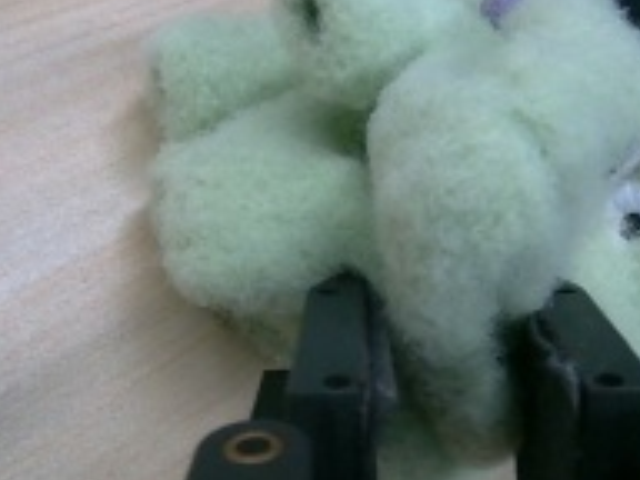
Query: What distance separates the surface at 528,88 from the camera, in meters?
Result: About 0.089m.
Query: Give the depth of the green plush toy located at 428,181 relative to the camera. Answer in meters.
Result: About 0.078m.
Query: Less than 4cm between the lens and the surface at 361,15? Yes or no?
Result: No.
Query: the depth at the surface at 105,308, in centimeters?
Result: About 10.9cm.
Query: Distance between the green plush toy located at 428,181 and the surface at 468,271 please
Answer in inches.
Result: About 0.4in.
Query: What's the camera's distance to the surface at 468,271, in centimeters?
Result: About 7.9cm.
